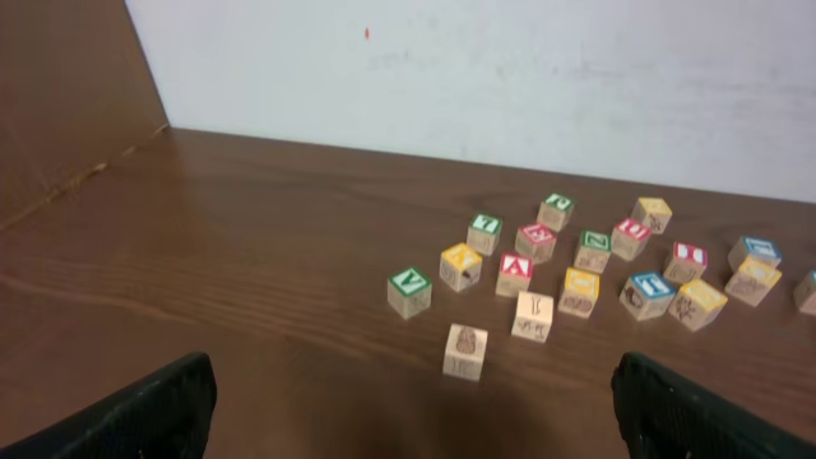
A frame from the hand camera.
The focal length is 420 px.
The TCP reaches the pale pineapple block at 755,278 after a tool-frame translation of 32.7 centimeters right, 14.1 centimeters down and 26.0 centimeters forward.
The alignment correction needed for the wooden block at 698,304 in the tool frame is 25.6 centimeters right and 14.8 centimeters down.
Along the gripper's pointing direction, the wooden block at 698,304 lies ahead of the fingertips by 22.9 centimeters.
